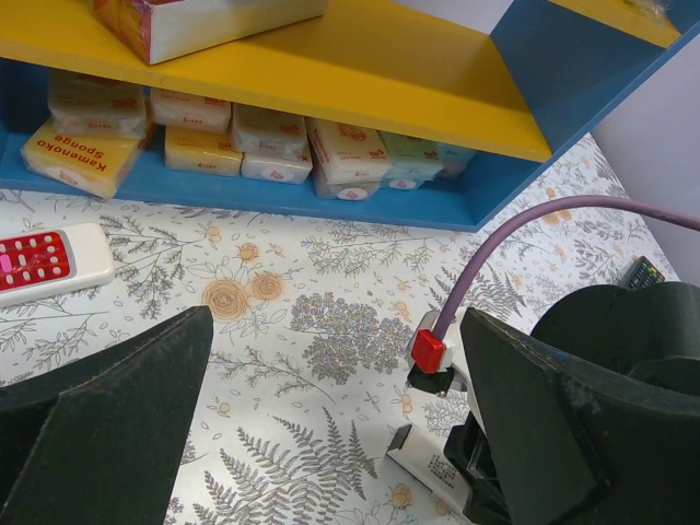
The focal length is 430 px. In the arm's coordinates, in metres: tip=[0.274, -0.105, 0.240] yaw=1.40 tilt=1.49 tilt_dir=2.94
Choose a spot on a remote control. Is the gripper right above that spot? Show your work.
Remote control: at (63, 259)
Where the gripper would land: (222, 445)
Gap right in the image ≈ -0.143 m
Gap up in the image ≈ 0.117 m
Image right, in the arm's axes = (cos(yaw), sin(yaw)) = (cos(1.40), sin(1.40)) = (0.170, 0.985)
Image up, in the arm's axes = (-sin(yaw), cos(yaw)) = (-0.985, 0.170)
Move = gap right * image right + gap up * image up = -0.143 * (0.170, 0.985) + 0.117 * (-0.985, 0.170) = (-0.140, -0.121) m
Goal = tip + move = (0.274, -0.105) + (-0.140, -0.121) = (0.134, -0.226) m
Distance to move = sqrt((-0.140)^2 + (-0.121)^2) = 0.185 m
Lined up (within 0.02 m)? 0.185 >= 0.02, so no
